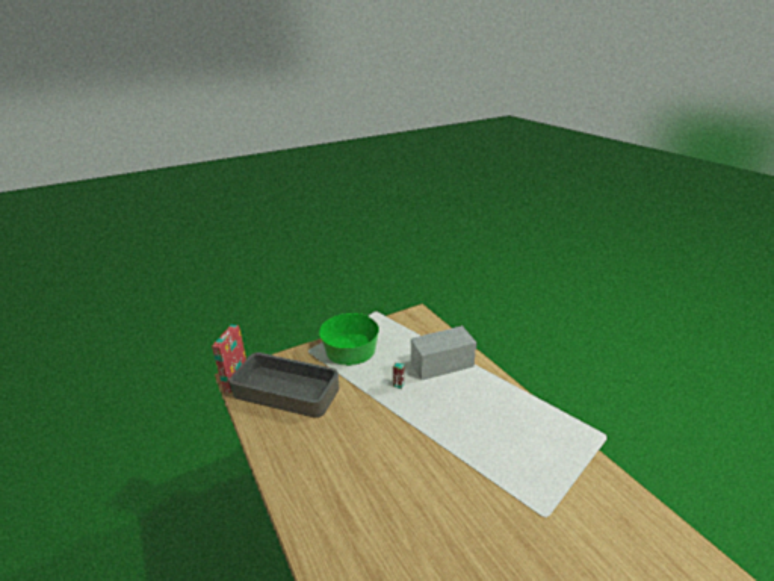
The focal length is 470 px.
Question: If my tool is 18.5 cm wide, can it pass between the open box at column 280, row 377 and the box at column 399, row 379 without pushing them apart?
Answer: Nope.

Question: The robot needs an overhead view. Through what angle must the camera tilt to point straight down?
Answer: 59°.

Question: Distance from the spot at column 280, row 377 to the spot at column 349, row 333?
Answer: 21.0 cm.

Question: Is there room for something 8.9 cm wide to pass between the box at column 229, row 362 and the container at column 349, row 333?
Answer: Yep.

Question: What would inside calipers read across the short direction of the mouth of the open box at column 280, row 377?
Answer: 9.2 cm.

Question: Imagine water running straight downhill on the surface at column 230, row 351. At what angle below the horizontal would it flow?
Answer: 90°.

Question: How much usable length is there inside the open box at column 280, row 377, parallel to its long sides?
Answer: 19.6 cm.

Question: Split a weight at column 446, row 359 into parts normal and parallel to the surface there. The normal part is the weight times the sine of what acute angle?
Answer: 1°.

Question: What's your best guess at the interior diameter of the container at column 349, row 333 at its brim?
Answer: 13.4 cm.

